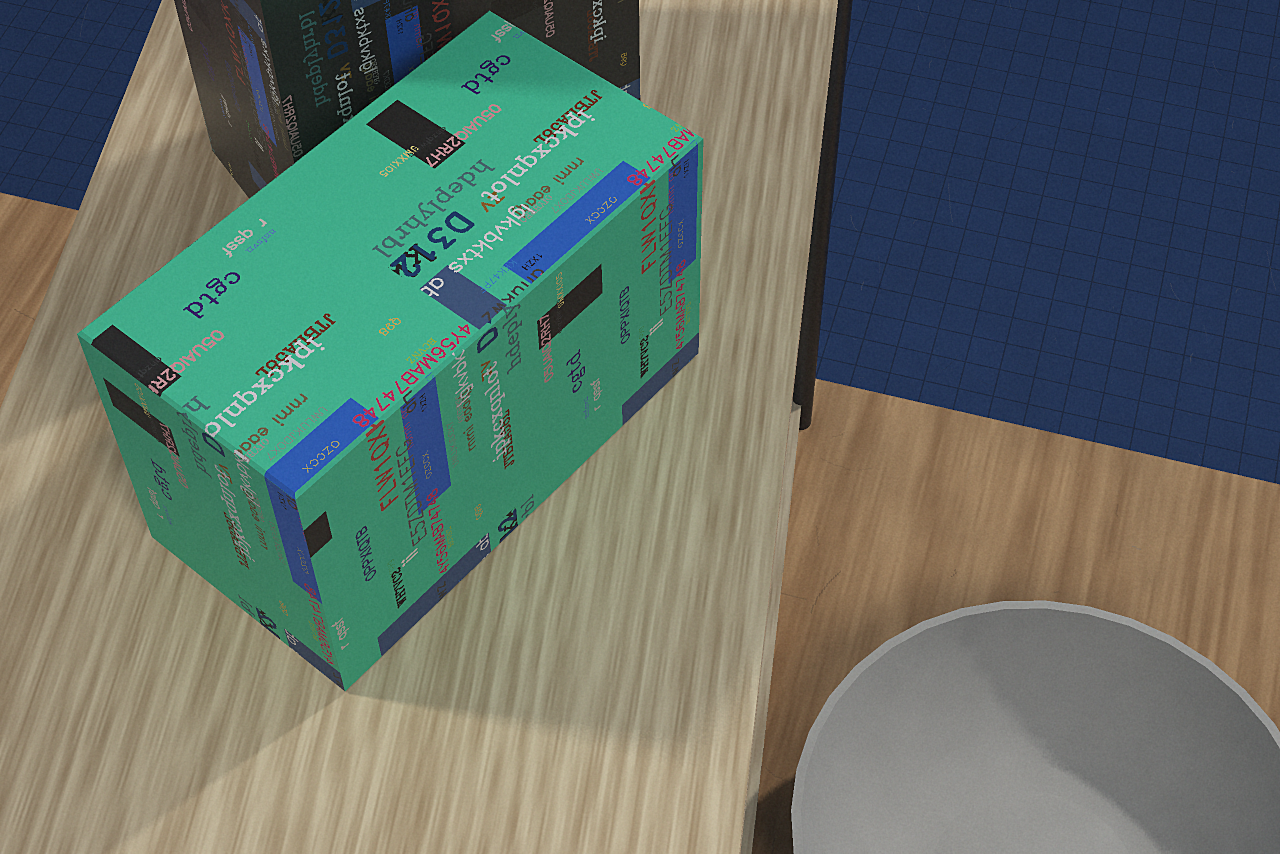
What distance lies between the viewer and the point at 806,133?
0.544 meters

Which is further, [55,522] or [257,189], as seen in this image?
[257,189]

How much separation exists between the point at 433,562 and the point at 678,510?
0.201ft

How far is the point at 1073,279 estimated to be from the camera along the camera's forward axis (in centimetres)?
186.8

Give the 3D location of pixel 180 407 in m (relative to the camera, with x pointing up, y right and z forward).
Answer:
(0.004, -0.089, 0.398)

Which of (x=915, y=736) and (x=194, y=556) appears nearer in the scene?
(x=194, y=556)

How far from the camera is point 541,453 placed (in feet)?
1.508

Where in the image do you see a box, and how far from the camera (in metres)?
[407, 340], 0.407 metres

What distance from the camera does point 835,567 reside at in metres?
0.733

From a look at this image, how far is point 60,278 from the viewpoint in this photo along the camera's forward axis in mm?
516

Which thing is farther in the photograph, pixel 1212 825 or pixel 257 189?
pixel 1212 825

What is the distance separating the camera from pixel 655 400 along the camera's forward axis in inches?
19.38

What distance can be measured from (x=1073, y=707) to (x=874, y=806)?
0.076 m

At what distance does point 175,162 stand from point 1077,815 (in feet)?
1.166

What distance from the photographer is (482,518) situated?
0.454 m

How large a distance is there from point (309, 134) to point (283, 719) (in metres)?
0.133

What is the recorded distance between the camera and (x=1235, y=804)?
2.135ft

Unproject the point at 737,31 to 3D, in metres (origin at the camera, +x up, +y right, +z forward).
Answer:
(0.109, 0.027, 0.567)
